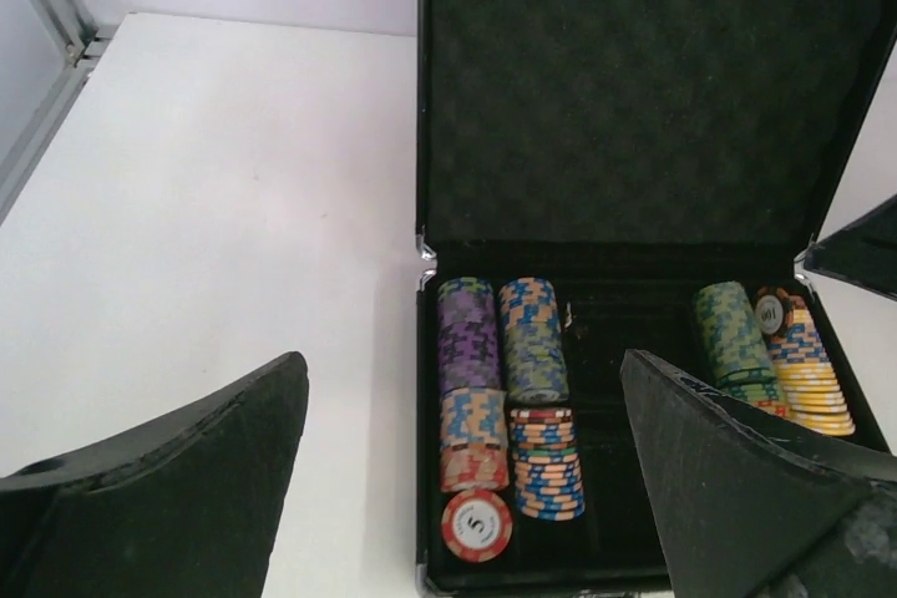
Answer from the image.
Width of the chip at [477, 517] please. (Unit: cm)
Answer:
I'd put it at 4.0 cm.
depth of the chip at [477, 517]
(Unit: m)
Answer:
The depth is 0.307 m.
